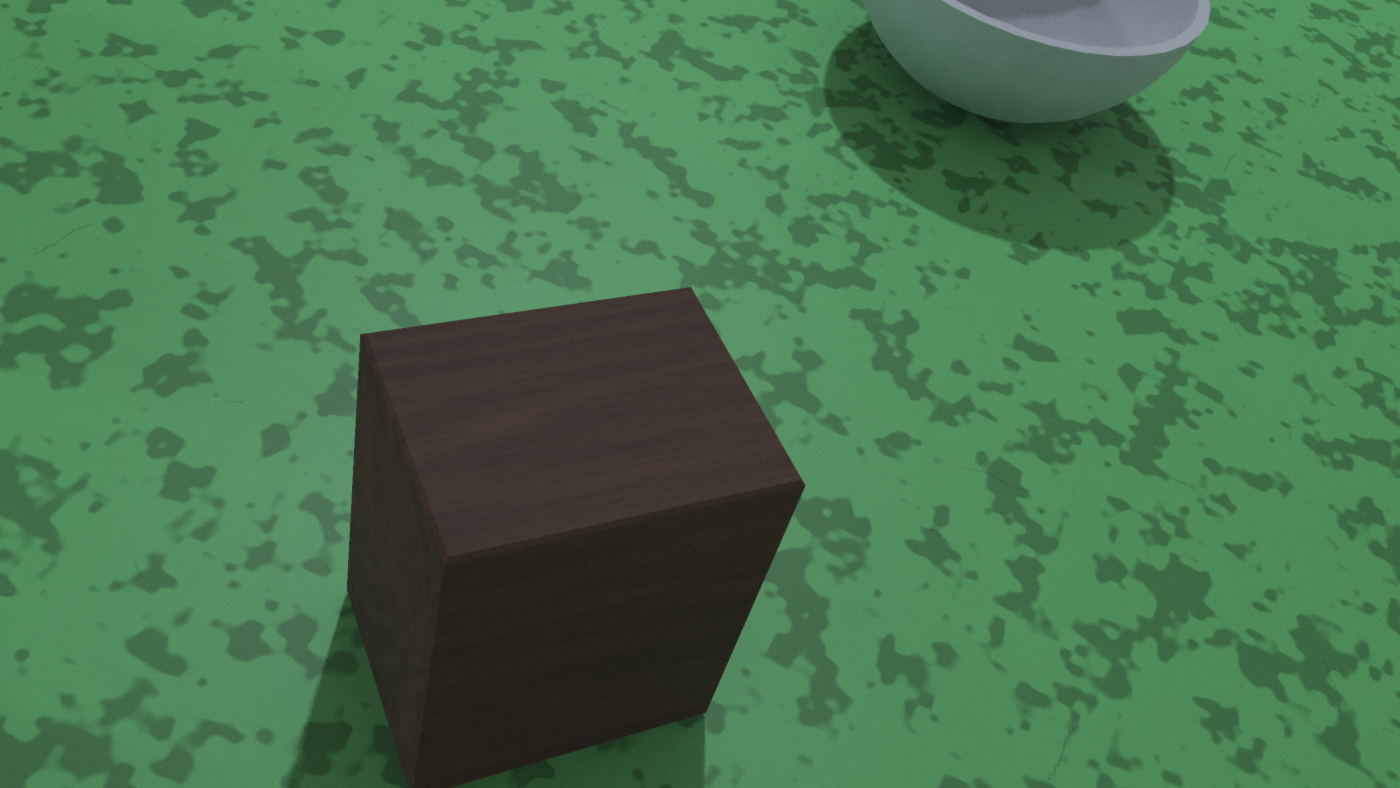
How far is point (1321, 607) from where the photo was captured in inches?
9.50

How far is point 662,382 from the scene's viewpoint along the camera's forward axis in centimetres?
16.6

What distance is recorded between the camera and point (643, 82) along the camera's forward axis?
0.306 meters

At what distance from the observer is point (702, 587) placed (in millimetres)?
169

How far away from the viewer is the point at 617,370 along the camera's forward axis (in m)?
0.165

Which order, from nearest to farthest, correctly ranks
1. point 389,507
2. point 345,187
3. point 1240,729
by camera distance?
point 389,507, point 1240,729, point 345,187

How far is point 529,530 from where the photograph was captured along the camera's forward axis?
0.480ft

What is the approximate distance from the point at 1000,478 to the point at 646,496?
111mm

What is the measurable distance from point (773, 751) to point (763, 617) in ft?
0.076

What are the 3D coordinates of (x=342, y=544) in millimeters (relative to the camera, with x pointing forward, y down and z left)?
(205, 23, 54)

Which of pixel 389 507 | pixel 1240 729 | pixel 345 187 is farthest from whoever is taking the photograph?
pixel 345 187

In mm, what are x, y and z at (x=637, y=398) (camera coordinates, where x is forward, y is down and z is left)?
(163, 1, 8)

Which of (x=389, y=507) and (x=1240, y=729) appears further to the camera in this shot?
(x=1240, y=729)

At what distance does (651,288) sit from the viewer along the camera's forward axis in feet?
0.852

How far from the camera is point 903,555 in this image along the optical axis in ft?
0.748

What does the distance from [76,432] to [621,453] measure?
10.2cm

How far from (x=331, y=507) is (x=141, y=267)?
6.2 centimetres

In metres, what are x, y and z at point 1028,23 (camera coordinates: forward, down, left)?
(0.353, -0.097, -0.086)

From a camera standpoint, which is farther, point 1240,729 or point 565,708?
point 1240,729

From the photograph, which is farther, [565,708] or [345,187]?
[345,187]

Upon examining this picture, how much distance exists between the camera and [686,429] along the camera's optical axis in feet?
0.529

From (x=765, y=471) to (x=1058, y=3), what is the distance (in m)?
0.238

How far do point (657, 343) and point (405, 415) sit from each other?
3.4cm
